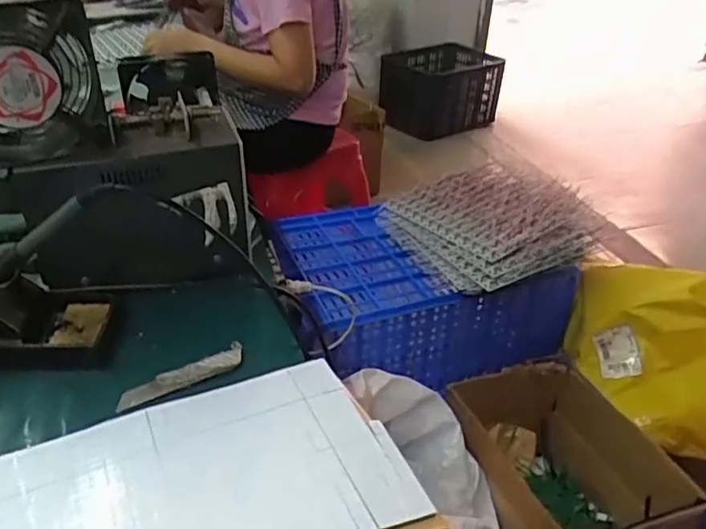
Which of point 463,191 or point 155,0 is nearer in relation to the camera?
point 463,191

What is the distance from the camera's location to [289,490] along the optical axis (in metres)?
0.382

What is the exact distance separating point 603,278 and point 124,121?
1.001 m

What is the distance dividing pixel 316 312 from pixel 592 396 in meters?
0.568

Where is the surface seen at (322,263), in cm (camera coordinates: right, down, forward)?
(-6.0, -0.2, 115.9)

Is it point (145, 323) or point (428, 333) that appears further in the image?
point (428, 333)

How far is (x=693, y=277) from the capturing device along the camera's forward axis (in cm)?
112.1

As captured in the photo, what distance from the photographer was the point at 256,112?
1199 mm

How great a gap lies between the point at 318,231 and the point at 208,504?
35.24 inches

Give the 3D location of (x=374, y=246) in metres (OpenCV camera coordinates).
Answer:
(0.042, -0.036, 1.211)

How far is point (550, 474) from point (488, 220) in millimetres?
518

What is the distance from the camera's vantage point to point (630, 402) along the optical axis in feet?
3.798

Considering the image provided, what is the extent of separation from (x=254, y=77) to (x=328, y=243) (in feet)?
1.141

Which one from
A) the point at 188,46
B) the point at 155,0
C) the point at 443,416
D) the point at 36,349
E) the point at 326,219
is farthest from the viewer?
the point at 155,0

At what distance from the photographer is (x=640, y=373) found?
116.4 cm

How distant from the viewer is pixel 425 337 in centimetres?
111.5

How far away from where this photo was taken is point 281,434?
42.1cm

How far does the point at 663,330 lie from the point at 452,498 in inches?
20.49

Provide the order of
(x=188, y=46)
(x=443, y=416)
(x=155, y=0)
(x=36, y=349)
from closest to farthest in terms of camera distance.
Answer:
(x=36, y=349) → (x=443, y=416) → (x=188, y=46) → (x=155, y=0)

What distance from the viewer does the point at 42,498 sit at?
1.212 feet

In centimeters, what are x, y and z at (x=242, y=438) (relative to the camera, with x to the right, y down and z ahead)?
(-7.6, 12.0, 41.4)

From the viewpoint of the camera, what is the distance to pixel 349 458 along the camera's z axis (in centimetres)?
40.8

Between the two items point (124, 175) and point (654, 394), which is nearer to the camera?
point (124, 175)
